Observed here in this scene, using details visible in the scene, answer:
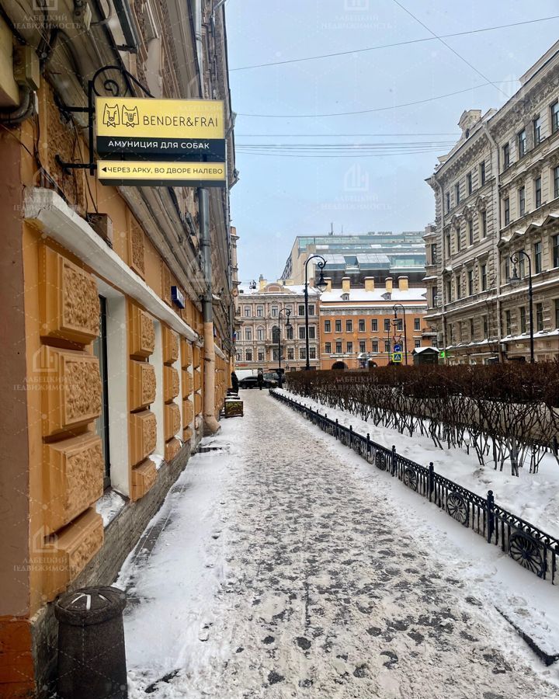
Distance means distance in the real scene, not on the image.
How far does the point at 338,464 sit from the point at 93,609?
21.8 feet

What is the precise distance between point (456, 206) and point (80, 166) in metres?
40.1

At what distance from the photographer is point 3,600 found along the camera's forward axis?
232 cm

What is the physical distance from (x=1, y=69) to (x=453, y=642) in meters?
4.07

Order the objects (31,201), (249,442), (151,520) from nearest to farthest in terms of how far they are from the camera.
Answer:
(31,201) < (151,520) < (249,442)

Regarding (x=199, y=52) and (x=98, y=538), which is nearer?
(x=98, y=538)

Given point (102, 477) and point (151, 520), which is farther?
point (151, 520)

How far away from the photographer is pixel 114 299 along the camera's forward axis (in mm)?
4484

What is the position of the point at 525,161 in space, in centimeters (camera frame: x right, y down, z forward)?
(1508, -1151, 2891)

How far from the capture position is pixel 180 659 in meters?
2.86

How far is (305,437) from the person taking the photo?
12172 millimetres

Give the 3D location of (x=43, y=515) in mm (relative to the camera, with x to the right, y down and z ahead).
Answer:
(-1281, 901, 2561)

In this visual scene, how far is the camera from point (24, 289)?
7.94ft

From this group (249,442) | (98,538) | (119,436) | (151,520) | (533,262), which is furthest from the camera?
(533,262)

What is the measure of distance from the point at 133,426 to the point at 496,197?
34.2 meters

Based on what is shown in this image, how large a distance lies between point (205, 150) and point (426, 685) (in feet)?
12.2

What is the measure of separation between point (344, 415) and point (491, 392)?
8.19 meters

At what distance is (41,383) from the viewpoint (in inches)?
100

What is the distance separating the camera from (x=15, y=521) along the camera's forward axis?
2.40 m

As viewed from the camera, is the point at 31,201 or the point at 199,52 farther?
the point at 199,52

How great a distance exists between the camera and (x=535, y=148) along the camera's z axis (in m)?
27.8

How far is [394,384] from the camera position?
39.9 feet

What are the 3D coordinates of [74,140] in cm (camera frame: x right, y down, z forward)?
(-142, -145, 326)
